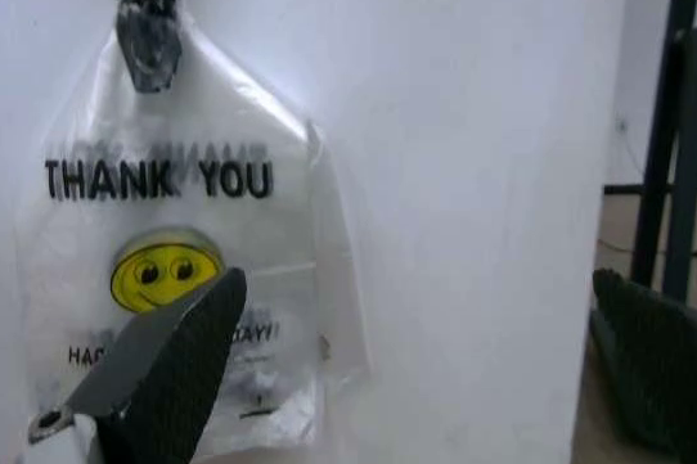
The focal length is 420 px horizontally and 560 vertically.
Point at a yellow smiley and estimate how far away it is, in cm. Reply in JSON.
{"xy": [167, 262], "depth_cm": 46.4}
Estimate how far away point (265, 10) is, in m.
0.444
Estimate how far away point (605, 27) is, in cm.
47.6
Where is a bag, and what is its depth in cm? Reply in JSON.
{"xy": [176, 176], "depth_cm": 46.0}
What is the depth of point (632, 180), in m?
2.495
